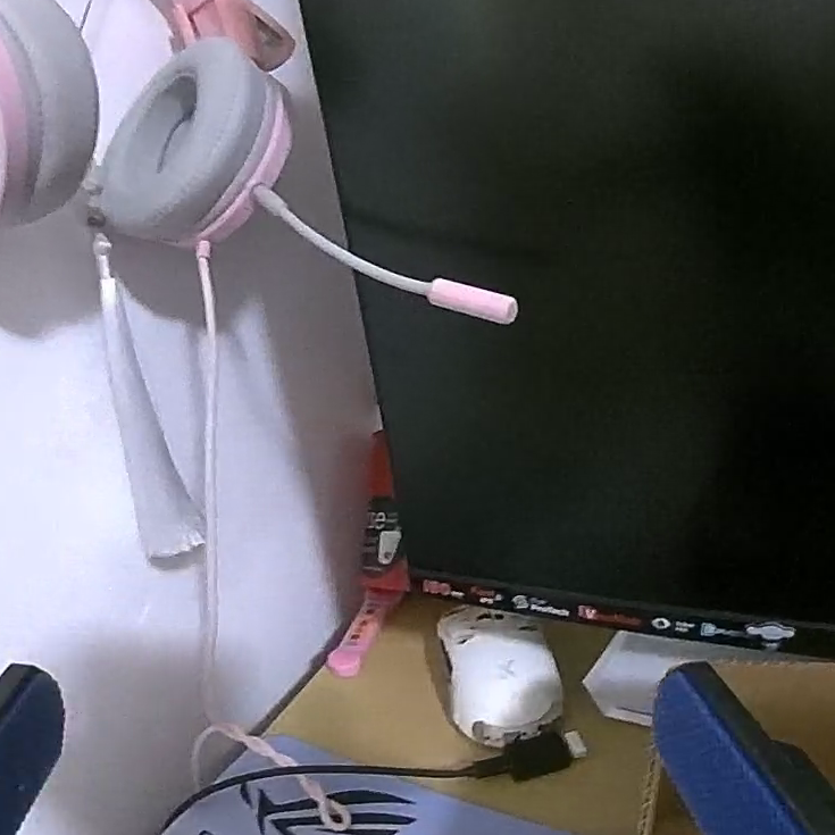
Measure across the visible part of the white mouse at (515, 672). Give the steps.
Physical size: about 6.3 cm
Edges: (445, 683), (557, 666)
Apparent size = sqrt((557 - 445)^2 + (683 - 666)^2) = 113 px
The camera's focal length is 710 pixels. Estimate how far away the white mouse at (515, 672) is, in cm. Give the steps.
Depth = focal length * physical size / apparent size = 710 * 6.3 / 113 = 39.6 cm
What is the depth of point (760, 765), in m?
0.074
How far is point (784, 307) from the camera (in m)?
0.196
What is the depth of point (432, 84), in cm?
21.5
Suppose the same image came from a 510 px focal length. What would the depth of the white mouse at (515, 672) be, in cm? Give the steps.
Depth = focal length * physical size / apparent size = 510 * 6.3 / 113 = 28.4 cm
